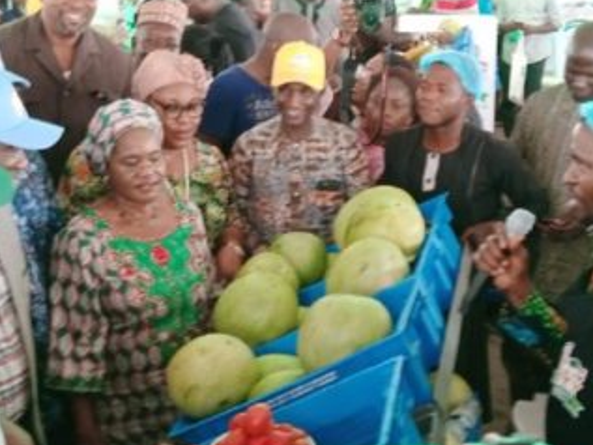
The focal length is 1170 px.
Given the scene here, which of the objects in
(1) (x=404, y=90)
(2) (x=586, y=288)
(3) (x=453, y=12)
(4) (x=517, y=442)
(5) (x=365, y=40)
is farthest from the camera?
(3) (x=453, y=12)

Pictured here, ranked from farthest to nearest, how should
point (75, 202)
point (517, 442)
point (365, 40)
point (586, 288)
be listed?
1. point (365, 40)
2. point (75, 202)
3. point (586, 288)
4. point (517, 442)

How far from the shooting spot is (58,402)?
3820mm

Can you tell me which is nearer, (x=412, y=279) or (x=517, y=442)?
(x=517, y=442)

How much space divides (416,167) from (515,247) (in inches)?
56.6

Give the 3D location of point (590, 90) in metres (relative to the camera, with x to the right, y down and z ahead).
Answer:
(1.30, -0.58, 5.27)

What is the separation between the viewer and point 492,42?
790 cm

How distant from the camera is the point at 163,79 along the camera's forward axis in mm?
4104

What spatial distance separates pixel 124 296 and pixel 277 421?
695mm

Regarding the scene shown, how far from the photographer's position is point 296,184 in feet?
14.4

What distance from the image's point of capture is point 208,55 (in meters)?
6.68

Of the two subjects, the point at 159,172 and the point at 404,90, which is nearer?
the point at 159,172

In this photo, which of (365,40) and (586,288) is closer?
(586,288)

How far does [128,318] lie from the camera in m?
3.44

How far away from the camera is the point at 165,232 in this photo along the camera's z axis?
3583 millimetres

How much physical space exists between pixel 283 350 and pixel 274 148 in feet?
3.60

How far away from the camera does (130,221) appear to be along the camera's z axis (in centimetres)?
354

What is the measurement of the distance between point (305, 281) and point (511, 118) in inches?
238

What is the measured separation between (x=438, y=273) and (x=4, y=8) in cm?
682

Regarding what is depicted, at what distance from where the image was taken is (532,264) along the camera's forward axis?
4943mm

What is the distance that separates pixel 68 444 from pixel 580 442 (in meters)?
1.83

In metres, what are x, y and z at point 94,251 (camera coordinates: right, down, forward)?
(-0.59, 0.08, 3.41)

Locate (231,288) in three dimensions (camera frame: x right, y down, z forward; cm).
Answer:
(-20, 21, 365)
